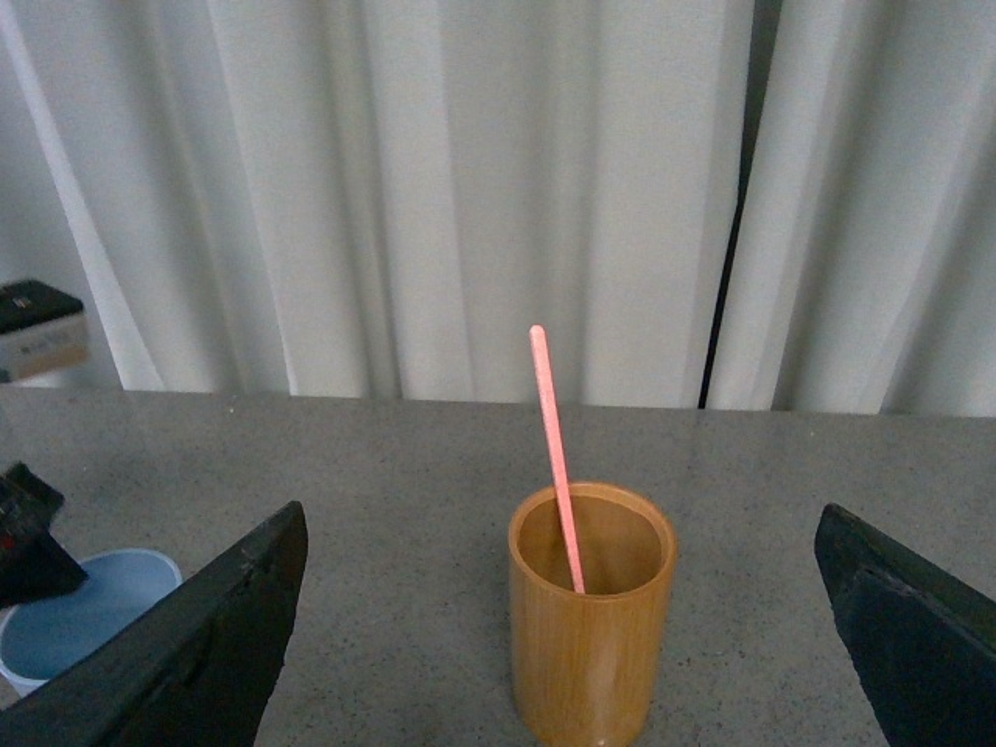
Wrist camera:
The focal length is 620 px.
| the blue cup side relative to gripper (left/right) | Left |
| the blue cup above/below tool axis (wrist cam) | 0.194 m down |
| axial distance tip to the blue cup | 0.126 m |
